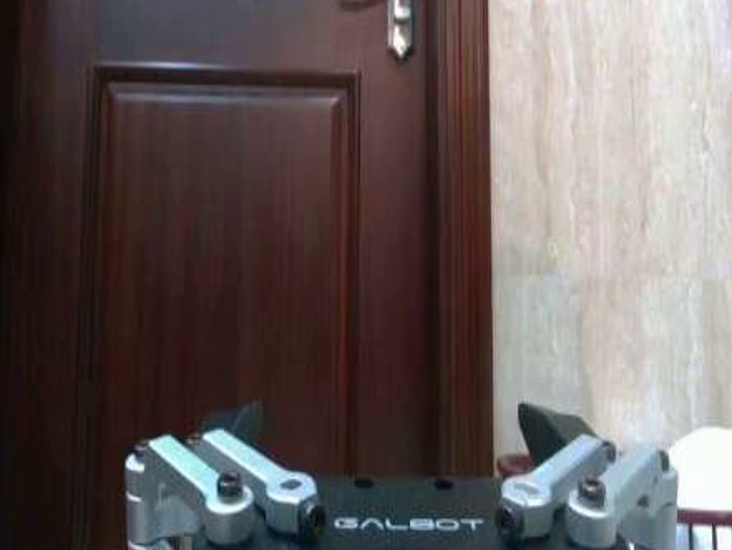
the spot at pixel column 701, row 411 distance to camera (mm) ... 816
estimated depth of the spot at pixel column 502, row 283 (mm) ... 807
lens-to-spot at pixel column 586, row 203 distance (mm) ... 824
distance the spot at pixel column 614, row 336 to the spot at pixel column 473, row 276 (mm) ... 230
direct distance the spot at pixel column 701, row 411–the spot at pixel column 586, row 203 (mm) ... 288
